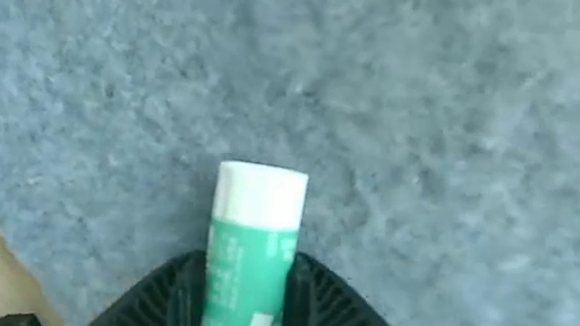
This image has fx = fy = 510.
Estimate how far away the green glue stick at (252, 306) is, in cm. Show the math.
Real size ≈ 1.8 cm
Endpoints: (205, 298), (282, 311)
Size in pixels = sqrt((282 - 205)^2 + (311 - 298)^2) = 78 px
Distance = focal length * real size / size in pixels = 510 * 1.8 / 78 = 11.8 cm
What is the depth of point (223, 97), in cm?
15.2
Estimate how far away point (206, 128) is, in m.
0.154
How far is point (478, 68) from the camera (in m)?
0.134
